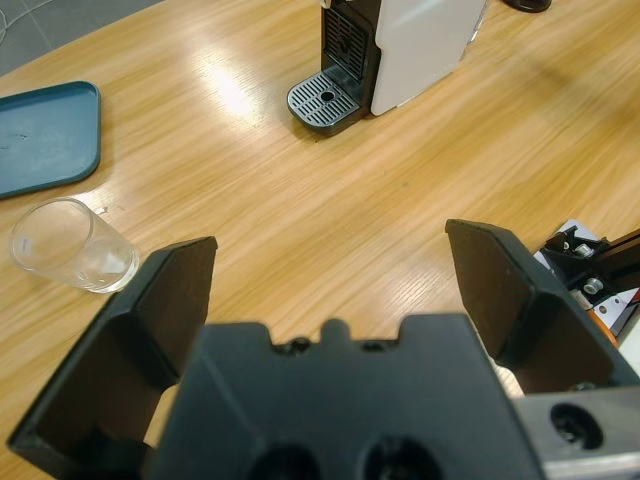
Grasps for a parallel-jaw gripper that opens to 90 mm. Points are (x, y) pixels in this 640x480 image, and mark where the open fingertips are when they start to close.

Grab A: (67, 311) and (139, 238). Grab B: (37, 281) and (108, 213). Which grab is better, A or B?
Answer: B

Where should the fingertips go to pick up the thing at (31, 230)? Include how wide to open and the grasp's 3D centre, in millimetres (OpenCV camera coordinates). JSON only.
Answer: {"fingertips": [[39, 285], [102, 208]], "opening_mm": 90, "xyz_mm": [-246, -14, 284]}

